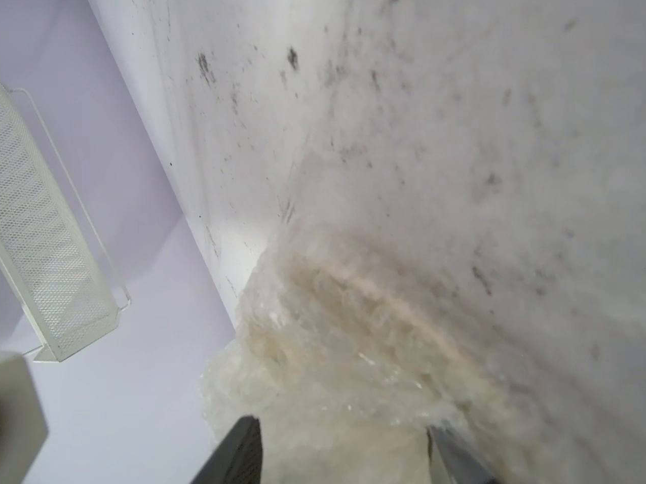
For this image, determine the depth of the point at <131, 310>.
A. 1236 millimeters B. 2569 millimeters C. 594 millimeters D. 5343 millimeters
C. 594 millimeters
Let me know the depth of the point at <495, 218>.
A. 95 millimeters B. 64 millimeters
B. 64 millimeters
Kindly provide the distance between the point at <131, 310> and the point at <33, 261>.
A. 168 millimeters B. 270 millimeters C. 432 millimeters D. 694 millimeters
A. 168 millimeters
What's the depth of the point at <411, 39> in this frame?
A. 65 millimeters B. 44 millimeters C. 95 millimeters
A. 65 millimeters
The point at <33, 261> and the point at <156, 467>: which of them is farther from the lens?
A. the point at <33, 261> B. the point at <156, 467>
B. the point at <156, 467>
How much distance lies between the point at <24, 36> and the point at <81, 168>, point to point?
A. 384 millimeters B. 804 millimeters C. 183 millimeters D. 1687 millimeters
C. 183 millimeters
